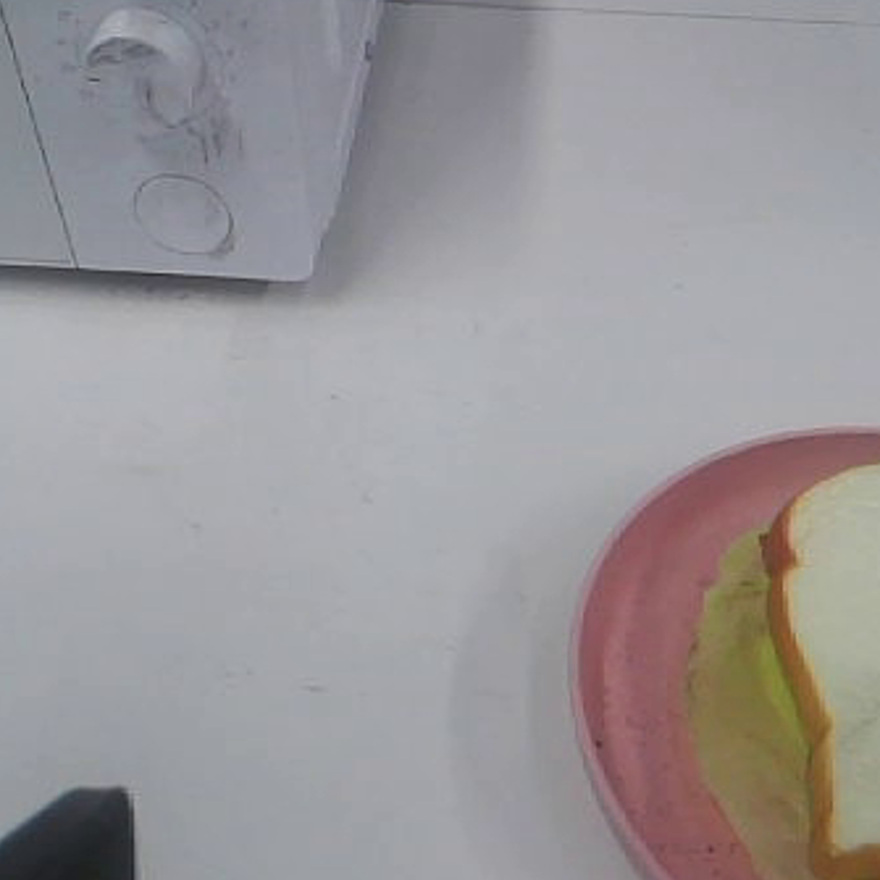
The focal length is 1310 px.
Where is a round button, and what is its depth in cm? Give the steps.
Location: (185, 216)
Edge pixels: (135, 215), (229, 215)
Size in pixels = 229 - 135 = 94 px
Actual size ~ 3.6 cm
Distance = focal length * actual size / size in pixels = 1310 * 3.6 / 94 = 50.2 cm
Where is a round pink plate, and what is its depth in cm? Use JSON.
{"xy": [639, 610], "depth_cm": 42.5}
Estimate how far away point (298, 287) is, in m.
0.540
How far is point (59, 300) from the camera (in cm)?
53.1
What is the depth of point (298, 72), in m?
0.460
